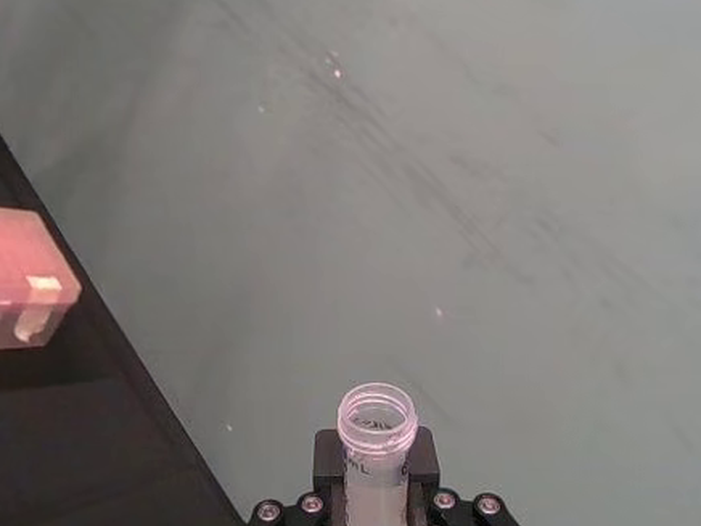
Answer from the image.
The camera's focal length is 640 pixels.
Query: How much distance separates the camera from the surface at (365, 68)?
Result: 78.4cm
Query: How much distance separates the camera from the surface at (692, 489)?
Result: 58.4cm
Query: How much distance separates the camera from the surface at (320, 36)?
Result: 82.3cm
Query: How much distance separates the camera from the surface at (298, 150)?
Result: 84.0cm
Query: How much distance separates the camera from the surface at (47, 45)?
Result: 117.3cm
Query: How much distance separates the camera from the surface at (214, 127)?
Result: 92.2cm
